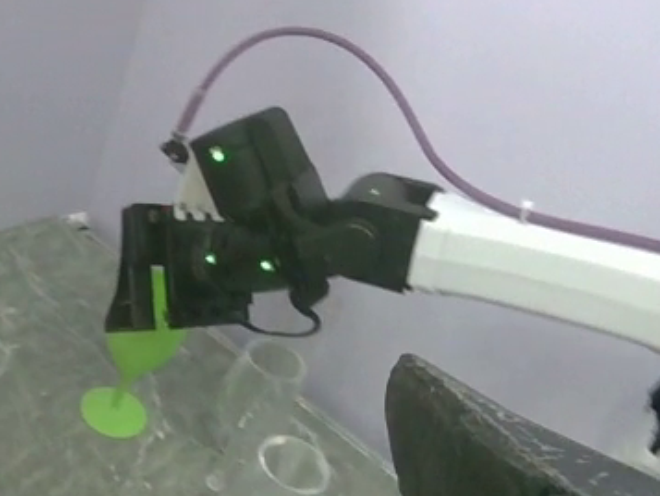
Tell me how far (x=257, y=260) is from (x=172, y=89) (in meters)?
0.55

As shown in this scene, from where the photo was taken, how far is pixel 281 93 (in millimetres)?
960

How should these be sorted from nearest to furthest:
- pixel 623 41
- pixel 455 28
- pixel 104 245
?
pixel 623 41 < pixel 455 28 < pixel 104 245

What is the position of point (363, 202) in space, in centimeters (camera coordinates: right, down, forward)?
(1.9, -2.8, 51.6)

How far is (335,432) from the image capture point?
96.3 centimetres

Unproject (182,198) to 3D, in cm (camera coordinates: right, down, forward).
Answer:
(-12.0, -3.9, 63.3)

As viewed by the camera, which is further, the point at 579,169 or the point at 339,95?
the point at 339,95

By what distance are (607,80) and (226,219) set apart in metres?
0.43

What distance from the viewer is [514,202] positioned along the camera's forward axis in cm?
86.5

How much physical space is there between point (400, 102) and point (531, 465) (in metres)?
0.81

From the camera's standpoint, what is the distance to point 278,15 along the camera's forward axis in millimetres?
940

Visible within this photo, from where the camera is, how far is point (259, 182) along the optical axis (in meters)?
0.54

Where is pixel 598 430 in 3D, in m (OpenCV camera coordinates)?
(0.270, 0.188, 0.874)

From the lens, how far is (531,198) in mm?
854

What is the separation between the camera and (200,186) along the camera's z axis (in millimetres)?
614

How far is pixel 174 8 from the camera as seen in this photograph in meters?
1.00

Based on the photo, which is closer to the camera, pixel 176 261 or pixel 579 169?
pixel 176 261

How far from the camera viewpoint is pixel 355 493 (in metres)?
0.89

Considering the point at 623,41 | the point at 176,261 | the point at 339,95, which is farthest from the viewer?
the point at 339,95

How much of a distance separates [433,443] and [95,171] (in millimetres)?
1072

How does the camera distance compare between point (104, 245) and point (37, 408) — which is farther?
point (104, 245)

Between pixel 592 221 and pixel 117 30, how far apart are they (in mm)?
610

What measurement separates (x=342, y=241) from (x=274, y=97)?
19.12 inches
